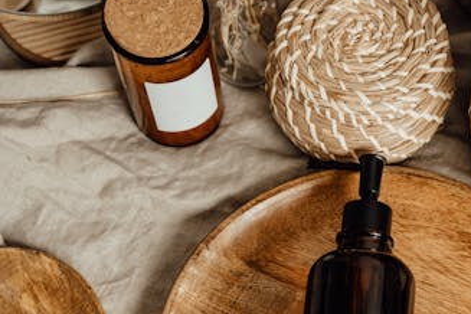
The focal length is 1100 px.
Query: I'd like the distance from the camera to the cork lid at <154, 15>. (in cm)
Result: It's 78.0 centimeters away.
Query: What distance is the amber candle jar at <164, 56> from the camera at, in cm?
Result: Approximately 77.2 centimeters.
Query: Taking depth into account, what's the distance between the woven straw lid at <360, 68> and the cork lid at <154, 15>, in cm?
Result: Looks like 15.0 centimeters.
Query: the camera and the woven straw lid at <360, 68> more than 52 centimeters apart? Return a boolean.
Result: true
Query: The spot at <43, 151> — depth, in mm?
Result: The camera is 867 millimeters from the spot at <43, 151>.
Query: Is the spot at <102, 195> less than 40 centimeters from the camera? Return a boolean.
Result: false
